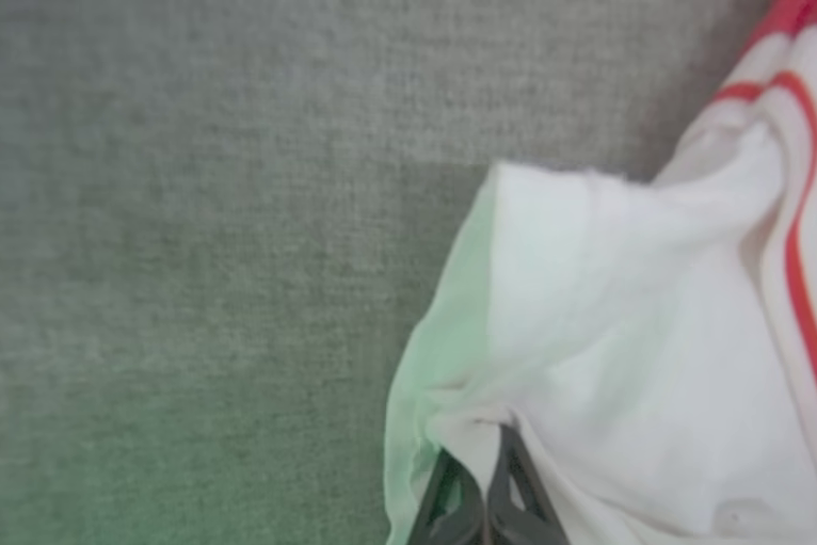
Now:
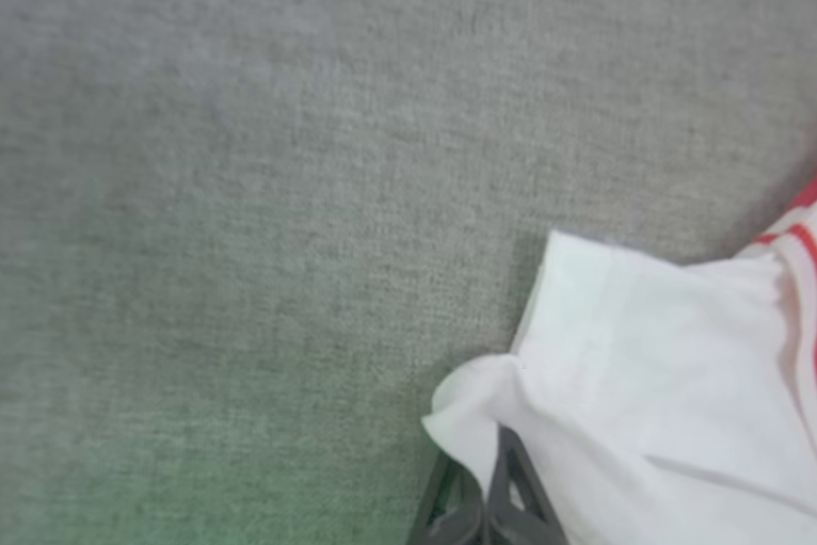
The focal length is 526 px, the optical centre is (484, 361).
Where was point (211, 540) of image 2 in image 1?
[74, 487]
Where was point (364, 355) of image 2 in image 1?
[210, 248]
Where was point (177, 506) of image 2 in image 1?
[24, 453]
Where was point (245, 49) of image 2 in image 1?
out of view
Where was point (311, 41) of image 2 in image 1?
out of view
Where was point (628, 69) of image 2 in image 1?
out of view
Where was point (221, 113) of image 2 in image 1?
out of view
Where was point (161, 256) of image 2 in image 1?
out of view
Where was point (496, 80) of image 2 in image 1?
out of view
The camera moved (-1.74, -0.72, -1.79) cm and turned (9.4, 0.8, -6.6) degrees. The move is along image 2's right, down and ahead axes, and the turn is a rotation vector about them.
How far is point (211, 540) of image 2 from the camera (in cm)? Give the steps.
In image 1: (74, 487)
Lens distortion: too large to triangulate
Estimated depth: about 9.0 cm
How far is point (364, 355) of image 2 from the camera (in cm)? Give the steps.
In image 1: (210, 248)
Lens distortion: small
Without the rotation = (210, 248) rotated by (-9.4, -0.8, 6.6) degrees = (218, 305)
Shift in x = 218 - 364 = -146 px
Pixels from centre = 218 - 484 = -266 px
Depth = (focal length * move right - pixels from centre * move ahead) / shift = (526 * (-1.74) - (-266) * (-1.79)) / (-146) = (-915.24 - 476.14) / (-146) = -1391.38 / (-146) = 9.5 cm
